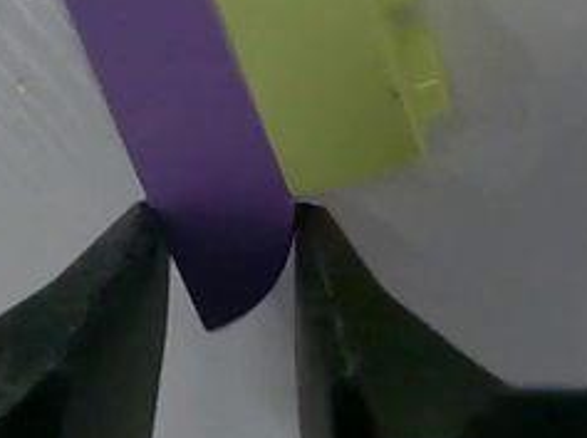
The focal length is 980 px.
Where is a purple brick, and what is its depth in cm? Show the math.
Pixel: (182, 97)
Endpoints: (114, 125), (237, 74)
Size in the image = √((237 - 114)² + (125 - 74)²) = 133 px
Actual size ≈ 2.2 cm
Distance = focal length × actual size / size in the image = 980 × 2.2 / 133 = 16.2 cm
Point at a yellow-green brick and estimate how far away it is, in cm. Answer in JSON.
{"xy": [318, 25], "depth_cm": 14.7}
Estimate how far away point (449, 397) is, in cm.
7.6
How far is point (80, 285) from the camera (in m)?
0.106
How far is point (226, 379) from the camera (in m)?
0.171
